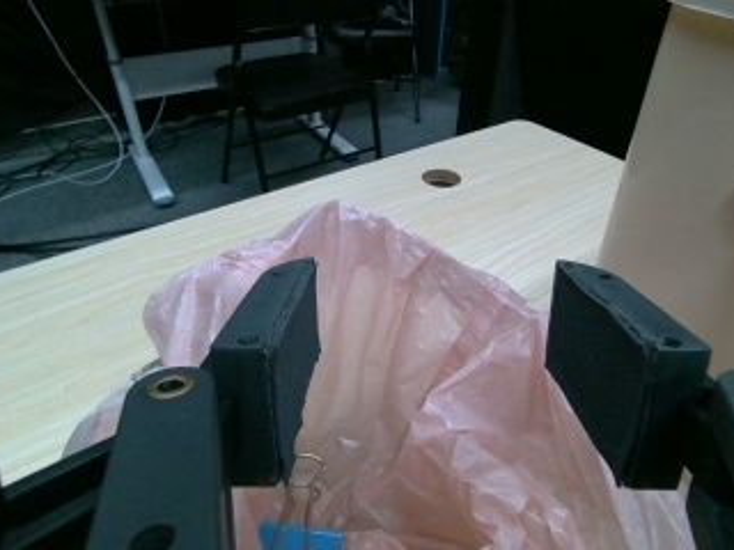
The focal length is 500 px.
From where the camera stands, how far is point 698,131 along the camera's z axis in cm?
15.7

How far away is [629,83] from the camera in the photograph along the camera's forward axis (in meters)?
1.33

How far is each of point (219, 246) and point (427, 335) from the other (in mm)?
325

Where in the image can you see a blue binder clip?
(297, 535)

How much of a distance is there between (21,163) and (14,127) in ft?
0.45

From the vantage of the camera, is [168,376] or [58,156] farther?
[58,156]

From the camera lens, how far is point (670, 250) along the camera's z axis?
0.18m

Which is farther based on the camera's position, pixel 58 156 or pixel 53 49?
pixel 58 156

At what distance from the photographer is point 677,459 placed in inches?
2.93

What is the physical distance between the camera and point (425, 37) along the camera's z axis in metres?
2.43

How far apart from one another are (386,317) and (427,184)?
391 mm

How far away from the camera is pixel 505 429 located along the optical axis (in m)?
0.21

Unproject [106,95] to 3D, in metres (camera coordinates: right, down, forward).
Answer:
(-1.022, -0.709, 2.001)

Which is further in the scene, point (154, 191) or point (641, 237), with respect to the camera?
point (154, 191)

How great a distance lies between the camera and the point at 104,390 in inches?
14.57

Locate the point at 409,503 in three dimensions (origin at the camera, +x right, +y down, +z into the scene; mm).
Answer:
(21, 112, 243)

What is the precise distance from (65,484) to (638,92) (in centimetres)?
157.5

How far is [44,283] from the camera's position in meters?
0.47
